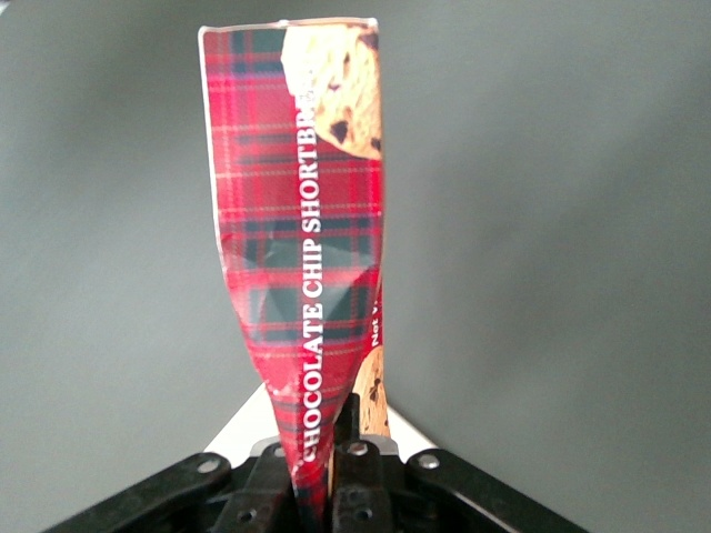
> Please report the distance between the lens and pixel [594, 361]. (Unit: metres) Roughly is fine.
Its depth is about 0.39 m.
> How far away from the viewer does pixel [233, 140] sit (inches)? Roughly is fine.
3 in.
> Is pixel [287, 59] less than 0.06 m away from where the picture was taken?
No.
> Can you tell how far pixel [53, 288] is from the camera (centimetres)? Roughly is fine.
Maybe 39 cm.
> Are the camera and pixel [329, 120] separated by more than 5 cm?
Yes.
